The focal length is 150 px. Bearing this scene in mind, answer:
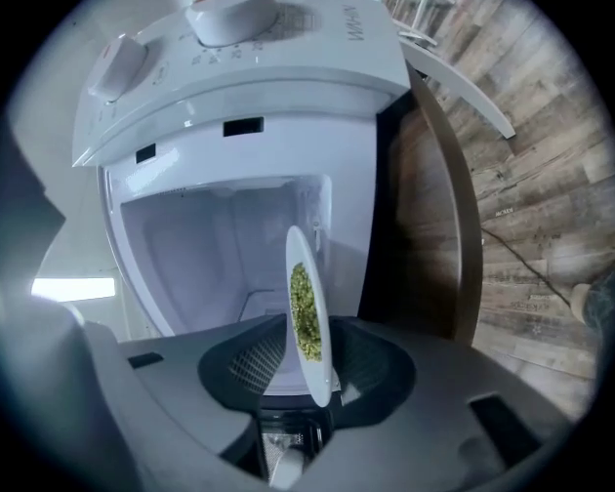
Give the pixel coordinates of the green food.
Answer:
[303,311]

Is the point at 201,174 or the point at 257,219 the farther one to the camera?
the point at 257,219

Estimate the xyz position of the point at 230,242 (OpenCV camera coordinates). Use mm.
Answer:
(-185, -8, 334)

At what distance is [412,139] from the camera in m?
0.07

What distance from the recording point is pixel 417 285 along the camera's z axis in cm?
7.6

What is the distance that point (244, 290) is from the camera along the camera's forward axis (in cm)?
38.0

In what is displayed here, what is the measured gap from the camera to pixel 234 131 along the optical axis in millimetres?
68

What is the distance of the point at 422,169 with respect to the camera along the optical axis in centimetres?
6.5

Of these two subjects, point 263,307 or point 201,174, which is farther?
point 263,307

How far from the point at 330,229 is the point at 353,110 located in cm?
7.5

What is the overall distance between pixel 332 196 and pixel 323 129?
0.04m

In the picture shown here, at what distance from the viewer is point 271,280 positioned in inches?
15.93

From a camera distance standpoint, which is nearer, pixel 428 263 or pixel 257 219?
pixel 428 263

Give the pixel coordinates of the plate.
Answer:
[321,372]

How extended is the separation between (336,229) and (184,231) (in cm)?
19.5

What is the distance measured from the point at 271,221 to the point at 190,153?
283mm

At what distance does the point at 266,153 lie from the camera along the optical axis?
0.244 ft

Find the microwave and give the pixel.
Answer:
(238, 102)

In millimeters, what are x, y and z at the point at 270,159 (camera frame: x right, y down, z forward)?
(-21, -49, 76)

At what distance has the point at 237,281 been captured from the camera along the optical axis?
0.36 m
